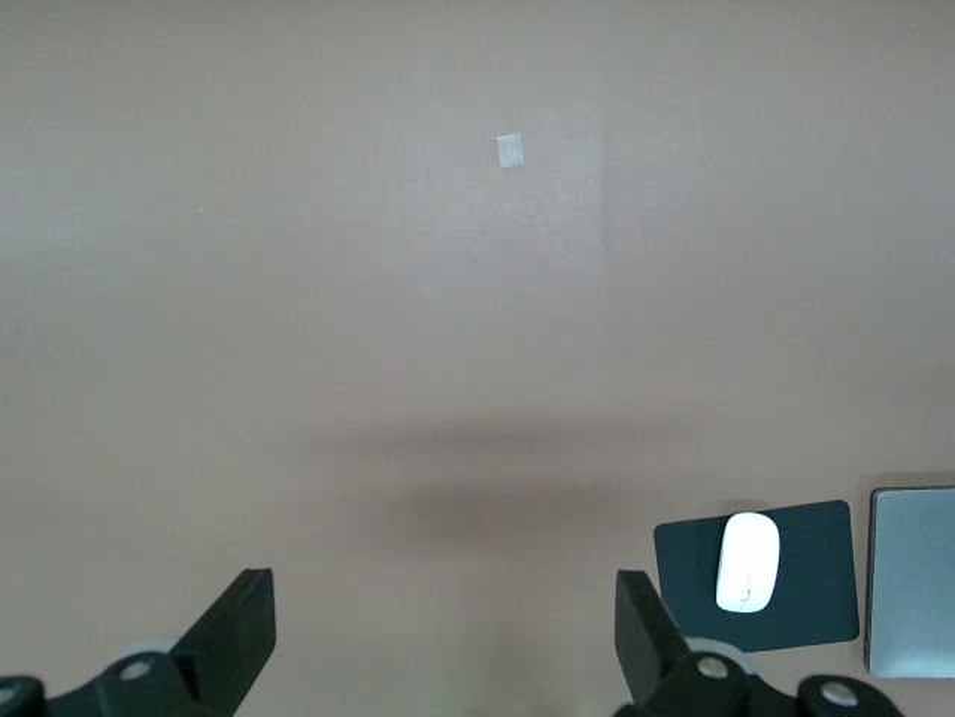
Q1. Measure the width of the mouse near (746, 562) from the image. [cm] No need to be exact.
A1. 6 cm

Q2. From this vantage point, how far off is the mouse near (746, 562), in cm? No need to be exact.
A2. 61 cm

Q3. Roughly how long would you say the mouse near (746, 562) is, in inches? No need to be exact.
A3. 4 in

